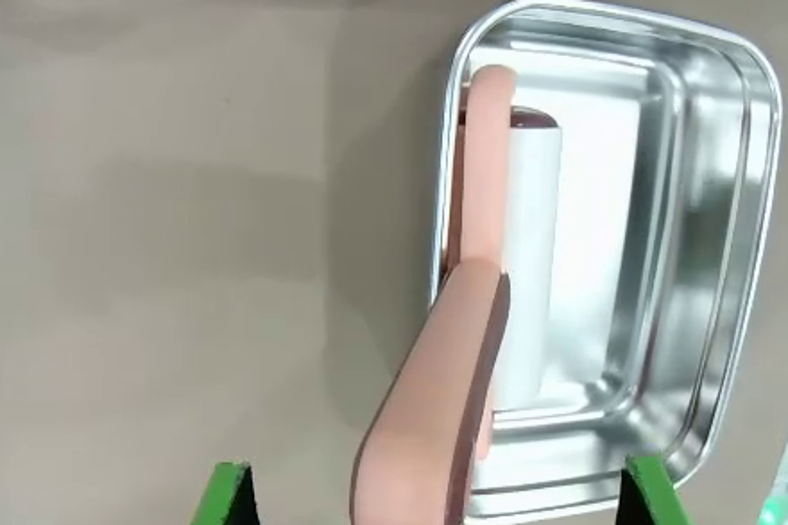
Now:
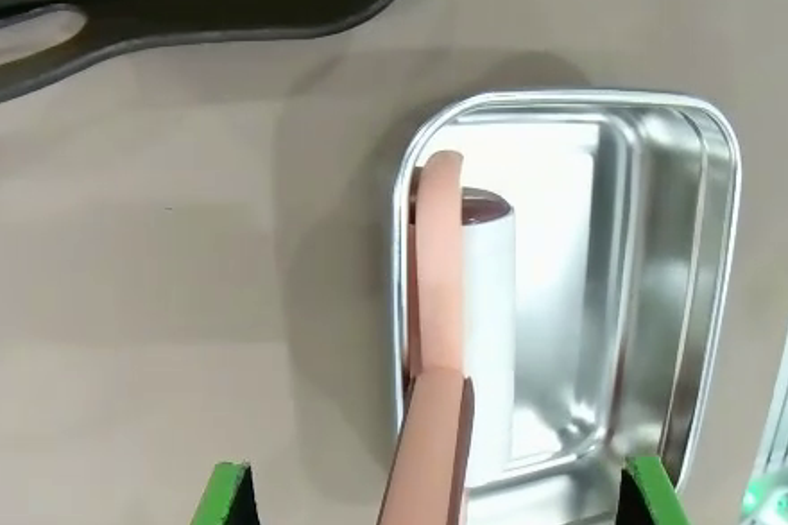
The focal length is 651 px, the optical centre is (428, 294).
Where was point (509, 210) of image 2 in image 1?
[556, 126]
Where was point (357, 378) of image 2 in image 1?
[390, 298]
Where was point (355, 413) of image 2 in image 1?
[385, 334]
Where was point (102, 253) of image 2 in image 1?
[154, 138]
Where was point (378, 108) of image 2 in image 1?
[437, 28]
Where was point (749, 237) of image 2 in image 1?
out of view
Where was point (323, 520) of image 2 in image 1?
[339, 449]
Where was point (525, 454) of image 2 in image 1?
[552, 400]
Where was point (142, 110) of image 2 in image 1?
[211, 4]
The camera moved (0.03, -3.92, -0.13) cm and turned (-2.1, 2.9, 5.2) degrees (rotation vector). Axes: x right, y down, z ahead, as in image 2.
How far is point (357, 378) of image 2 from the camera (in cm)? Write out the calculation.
Match in image 1: (390, 298)
Lens distortion: small
With the camera's turn undone = (390, 298) rotated by (2.1, -2.9, -5.2) degrees = (356, 279)
Disparity in y = 279 − 378 = -99 px
Pixels from centre = 279 − 294 = -15 px
Depth = (focal length × move down − pixels from centre × move ahead) / disparity = (651 × (-3.92) − (-15) × (-0.13)) / (-99) = (-2551.92 − 1.95) / (-99) = -2553.87 / (-99) = 25.8 cm
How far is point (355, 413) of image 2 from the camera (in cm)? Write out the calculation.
Match in image 1: (385, 334)
Lens distortion: small
With the camera's turn undone = (385, 334) rotated by (2.1, -2.9, -5.2) degrees = (355, 315)
Disparity in y = 315 − 413 = -98 px
Pixels from centre = 315 − 294 = 21 px
Depth = (focal length × move down − pixels from centre × move ahead) / disparity = (651 × (-3.92) − 21 × (-0.13)) / (-98) = (-2551.92 − (-2.73)) / (-98) = -2549.19 / (-98) = 26.0 cm
